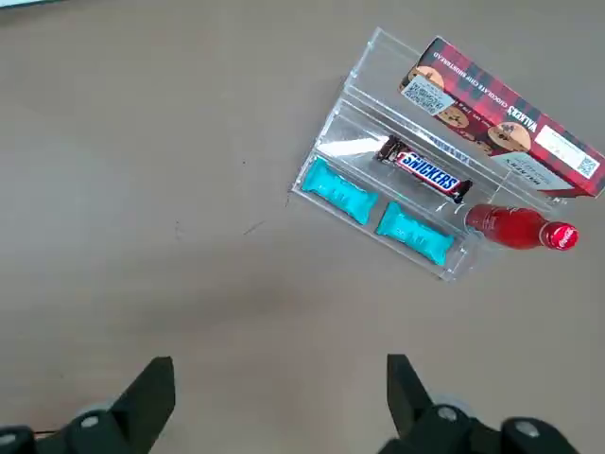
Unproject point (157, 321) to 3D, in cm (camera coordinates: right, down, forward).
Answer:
(-26.2, 16.5, 65.3)

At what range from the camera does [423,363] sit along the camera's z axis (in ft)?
2.16

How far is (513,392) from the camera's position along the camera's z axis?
661 millimetres

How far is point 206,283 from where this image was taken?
0.64m

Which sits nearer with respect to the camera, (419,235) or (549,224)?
(549,224)

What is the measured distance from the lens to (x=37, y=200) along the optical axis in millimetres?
631

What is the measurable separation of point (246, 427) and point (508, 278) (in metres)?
0.54

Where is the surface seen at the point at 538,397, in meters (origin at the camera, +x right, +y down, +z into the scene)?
(0.428, 0.308, 0.662)

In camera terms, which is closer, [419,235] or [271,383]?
[419,235]

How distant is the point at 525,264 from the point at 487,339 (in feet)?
0.49

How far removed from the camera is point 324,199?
60.4cm

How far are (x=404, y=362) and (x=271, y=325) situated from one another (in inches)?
21.59

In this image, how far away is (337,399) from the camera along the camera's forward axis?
666mm

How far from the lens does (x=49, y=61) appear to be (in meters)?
0.61

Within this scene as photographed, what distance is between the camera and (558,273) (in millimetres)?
637

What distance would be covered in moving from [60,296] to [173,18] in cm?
51.9

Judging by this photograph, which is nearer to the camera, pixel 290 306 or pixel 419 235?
pixel 419 235
